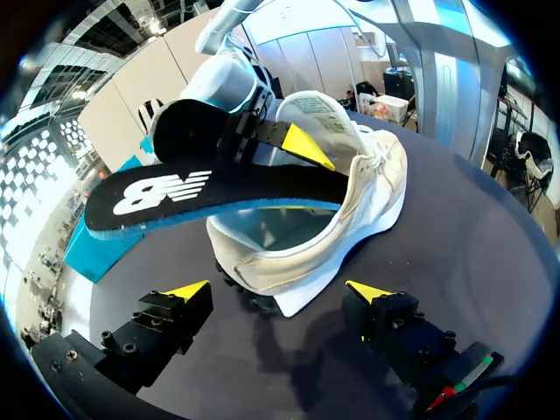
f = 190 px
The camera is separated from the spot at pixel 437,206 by 18.4 cm.
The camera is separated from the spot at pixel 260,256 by 12.0 cm.
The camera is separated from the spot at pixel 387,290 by 15.3 cm.
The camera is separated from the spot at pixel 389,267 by 16.7 cm.
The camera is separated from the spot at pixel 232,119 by 16.0 cm.
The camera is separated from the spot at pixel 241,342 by 16.5 cm.
